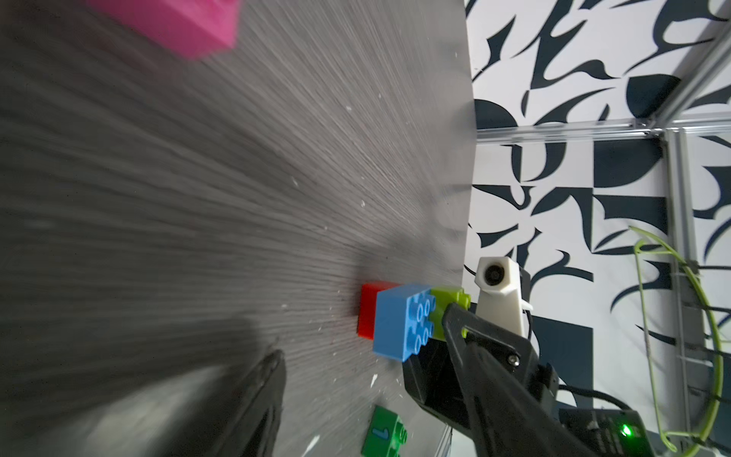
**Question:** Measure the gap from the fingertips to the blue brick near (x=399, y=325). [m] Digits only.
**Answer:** 0.046

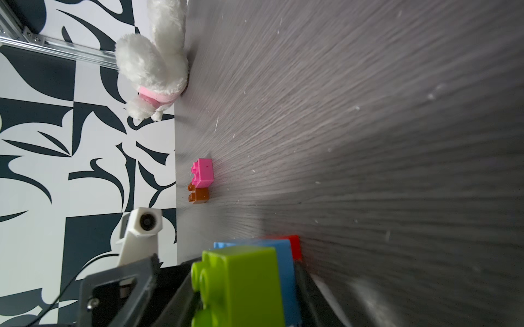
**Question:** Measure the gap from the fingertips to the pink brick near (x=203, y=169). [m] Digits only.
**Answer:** 0.174

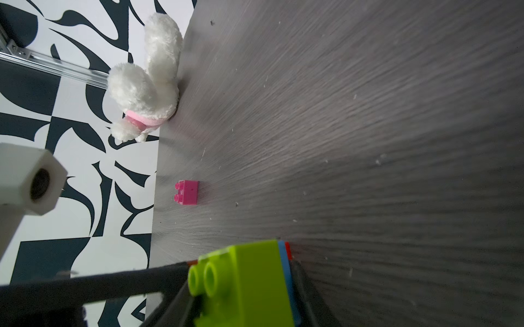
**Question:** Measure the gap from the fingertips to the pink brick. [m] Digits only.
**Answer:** 0.185

